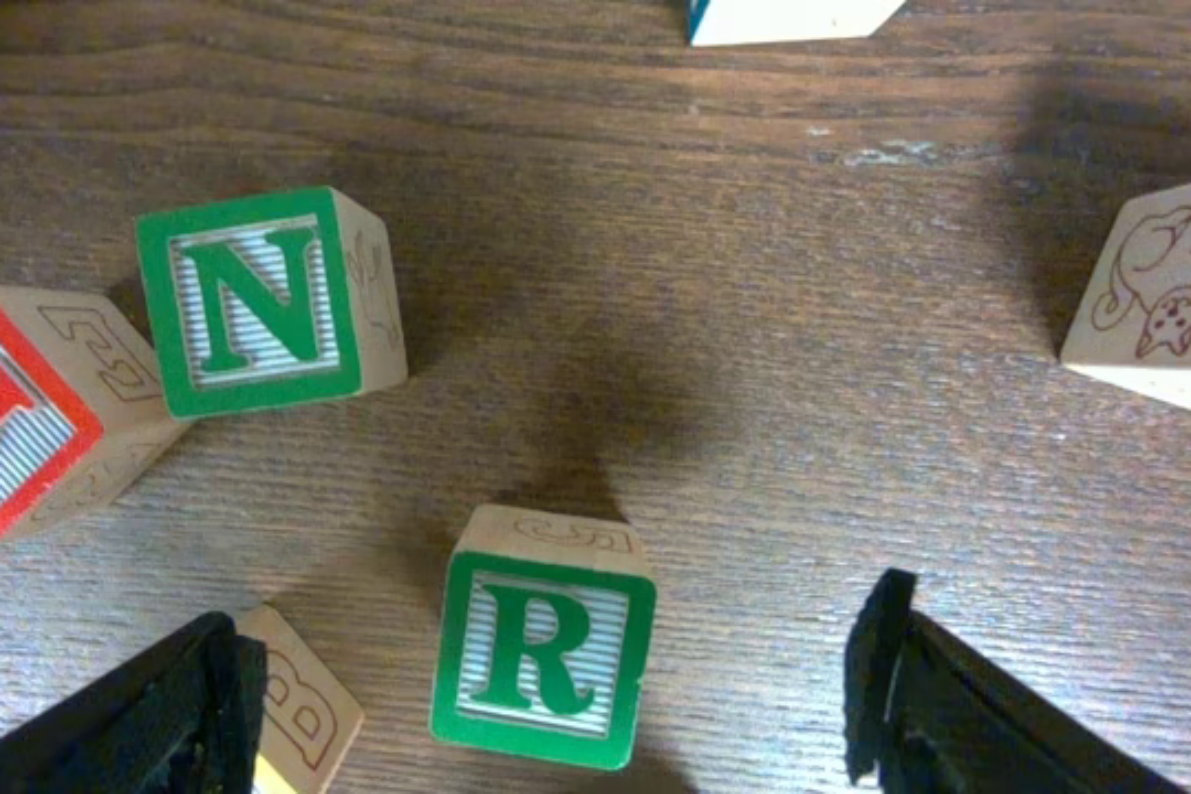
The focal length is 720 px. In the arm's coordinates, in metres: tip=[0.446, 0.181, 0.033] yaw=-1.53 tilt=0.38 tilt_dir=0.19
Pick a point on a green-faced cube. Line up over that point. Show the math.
Green-faced cube: pixel (265, 265)
Where the gripper would land: (518, 631)
Offset right in the image: about -0.036 m
Offset up in the image: about 0.054 m
Image right, in the arm's axes = (cos(yaw), sin(yaw)) = (cos(-1.53), sin(-1.53)) = (0.041, -0.999)
Image up, in the arm's axes = (-sin(yaw), cos(yaw)) = (0.999, 0.041)
Move = offset right * image right + offset up * image up = -0.036 * (0.041, -0.999) + 0.054 * (0.999, 0.041) = (0.052, 0.038) m
Target = tip + move = (0.446, 0.181) + (0.052, 0.038) = (0.498, 0.219) m
Length of the move = sqrt(0.052^2 + 0.038^2) = 0.064 m
Lined up before the move (within 0.02 m)? 0.064 >= 0.02, so no
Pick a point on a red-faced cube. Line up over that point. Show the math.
Red-faced cube: pixel (9, 411)
Where the gripper would land: (518, 631)
Offset right in the image: about -0.077 m
Offset up in the image: about 0.032 m
Image right, in the arm's axes = (cos(yaw), sin(yaw)) = (cos(-1.53), sin(-1.53)) = (0.041, -0.999)
Image up, in the arm's axes = (-sin(yaw), cos(yaw)) = (0.999, 0.041)
Move = offset right * image right + offset up * image up = -0.077 * (0.041, -0.999) + 0.032 * (0.999, 0.041) = (0.029, 0.078) m
Target = tip + move = (0.446, 0.181) + (0.029, 0.078) = (0.475, 0.259) m
Length of the move = sqrt(0.029^2 + 0.078^2) = 0.083 m
Lined up before the move (within 0.02 m)? 0.083 >= 0.02, so no
